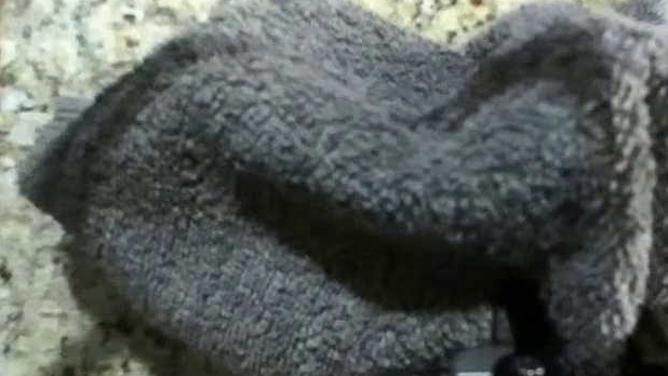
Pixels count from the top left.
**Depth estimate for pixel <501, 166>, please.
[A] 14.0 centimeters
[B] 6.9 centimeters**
A

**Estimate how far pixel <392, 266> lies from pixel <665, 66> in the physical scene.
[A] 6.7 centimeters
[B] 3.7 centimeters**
A

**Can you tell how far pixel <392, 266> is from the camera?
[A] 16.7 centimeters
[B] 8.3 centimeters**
A

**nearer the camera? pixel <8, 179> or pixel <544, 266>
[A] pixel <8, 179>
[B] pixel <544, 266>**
B

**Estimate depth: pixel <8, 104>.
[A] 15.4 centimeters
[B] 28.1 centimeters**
B

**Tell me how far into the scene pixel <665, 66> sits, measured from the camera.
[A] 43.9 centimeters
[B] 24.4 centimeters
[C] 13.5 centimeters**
C

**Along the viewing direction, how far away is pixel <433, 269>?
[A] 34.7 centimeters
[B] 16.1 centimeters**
B

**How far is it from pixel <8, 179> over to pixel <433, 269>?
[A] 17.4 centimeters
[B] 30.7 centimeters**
A

